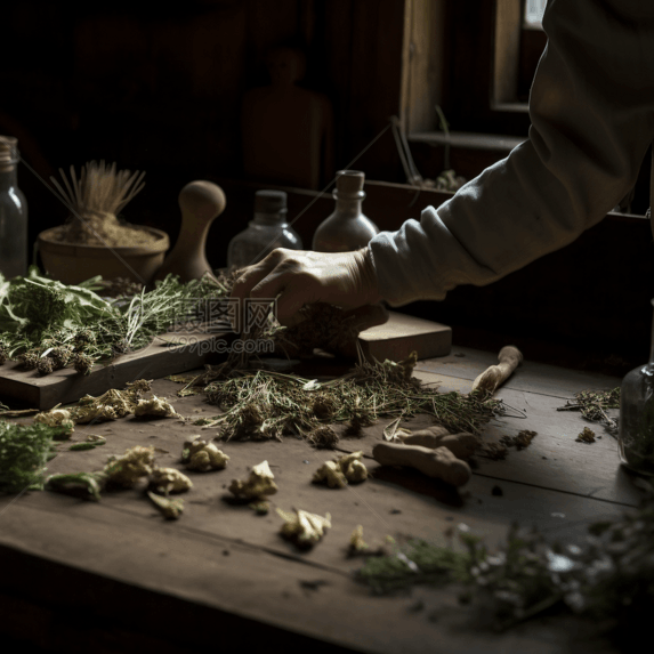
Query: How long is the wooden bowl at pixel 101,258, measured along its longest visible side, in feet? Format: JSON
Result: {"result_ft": 0.4}
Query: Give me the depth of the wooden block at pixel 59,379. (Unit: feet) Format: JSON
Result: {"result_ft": 4.2}
